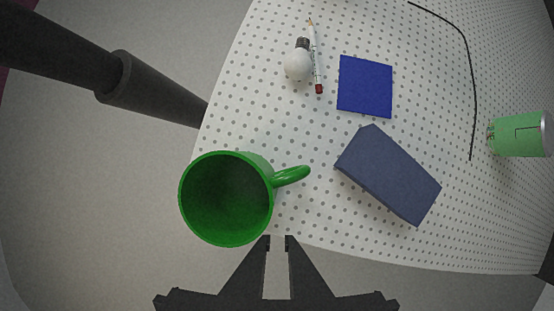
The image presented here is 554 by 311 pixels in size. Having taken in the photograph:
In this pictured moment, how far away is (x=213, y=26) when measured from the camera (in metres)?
1.098

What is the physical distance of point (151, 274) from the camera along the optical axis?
3.710 ft

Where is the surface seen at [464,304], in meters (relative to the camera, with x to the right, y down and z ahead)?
(1.597, 1.273, 1.033)

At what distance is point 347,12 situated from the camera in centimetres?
25.1

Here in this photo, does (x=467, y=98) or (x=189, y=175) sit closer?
(x=189, y=175)

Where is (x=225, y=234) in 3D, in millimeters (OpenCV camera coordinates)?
(-48, 74, 189)

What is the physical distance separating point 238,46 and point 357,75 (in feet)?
0.517

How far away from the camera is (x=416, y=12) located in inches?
9.66

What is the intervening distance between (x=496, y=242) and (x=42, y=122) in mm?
2857

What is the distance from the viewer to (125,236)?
113.6 centimetres

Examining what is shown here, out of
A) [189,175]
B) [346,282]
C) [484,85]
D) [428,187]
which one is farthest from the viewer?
[346,282]

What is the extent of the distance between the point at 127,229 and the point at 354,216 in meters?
1.450

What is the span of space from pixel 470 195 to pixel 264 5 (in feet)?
1.400

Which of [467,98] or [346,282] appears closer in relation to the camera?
[467,98]

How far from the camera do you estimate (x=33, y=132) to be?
119.1cm

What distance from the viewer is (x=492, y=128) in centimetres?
22.3

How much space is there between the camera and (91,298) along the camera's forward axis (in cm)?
117.4
